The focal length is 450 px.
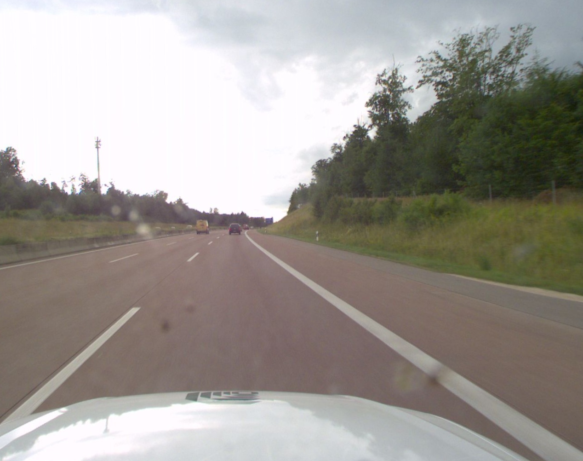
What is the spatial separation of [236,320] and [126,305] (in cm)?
256

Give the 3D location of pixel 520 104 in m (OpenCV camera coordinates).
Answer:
(14.08, -7.94, 31.10)

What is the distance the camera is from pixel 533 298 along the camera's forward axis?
31.7 feet

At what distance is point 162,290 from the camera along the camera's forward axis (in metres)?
10.2

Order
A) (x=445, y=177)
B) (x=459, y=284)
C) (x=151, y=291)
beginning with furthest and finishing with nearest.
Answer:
(x=445, y=177) > (x=459, y=284) > (x=151, y=291)

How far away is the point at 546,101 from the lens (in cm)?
3018

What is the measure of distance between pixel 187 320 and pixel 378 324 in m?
2.92

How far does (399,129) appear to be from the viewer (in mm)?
74442

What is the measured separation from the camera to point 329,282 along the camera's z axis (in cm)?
1185

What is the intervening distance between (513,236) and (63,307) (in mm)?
16956

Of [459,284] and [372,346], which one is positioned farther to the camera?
[459,284]

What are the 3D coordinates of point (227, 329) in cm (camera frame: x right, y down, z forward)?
(-99, 143, 647)

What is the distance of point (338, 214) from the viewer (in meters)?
53.1

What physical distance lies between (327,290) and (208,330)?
178 inches

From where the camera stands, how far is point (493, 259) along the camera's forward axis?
695 inches

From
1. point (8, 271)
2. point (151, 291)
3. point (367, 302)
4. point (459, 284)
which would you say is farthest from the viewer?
point (8, 271)

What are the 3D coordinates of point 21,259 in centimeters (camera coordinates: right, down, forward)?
(-1289, 139, 1940)

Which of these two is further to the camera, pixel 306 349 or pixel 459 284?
pixel 459 284

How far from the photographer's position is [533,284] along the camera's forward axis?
1196 centimetres

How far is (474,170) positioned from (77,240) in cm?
2961

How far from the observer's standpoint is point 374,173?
7619 centimetres

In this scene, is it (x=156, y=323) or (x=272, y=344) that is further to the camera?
(x=156, y=323)

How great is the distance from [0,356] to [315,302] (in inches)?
222
